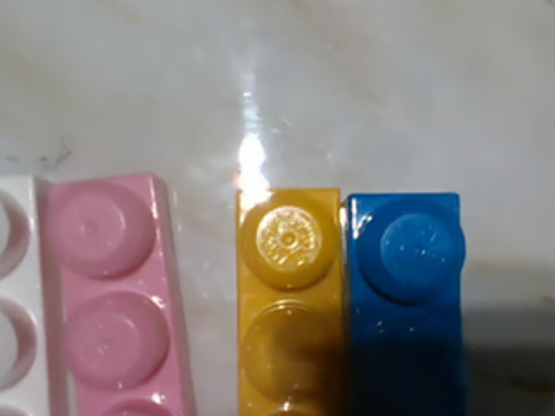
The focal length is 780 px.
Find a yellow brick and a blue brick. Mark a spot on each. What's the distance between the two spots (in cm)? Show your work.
Yellow brick: at (288, 221), depth ≈ 21.5 cm
Blue brick: at (404, 224), depth ≈ 20.2 cm
Offset across the image ≈ 3.0 cm
Depth offset = 21.5 - 20.2 = 1.3 cm
Total distance = √(offset across the image² + depth offset²) = √(3.0² + 1.3²) = 3.3 cm
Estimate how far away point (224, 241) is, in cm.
24.9
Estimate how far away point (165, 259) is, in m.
0.231
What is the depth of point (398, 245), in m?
0.202
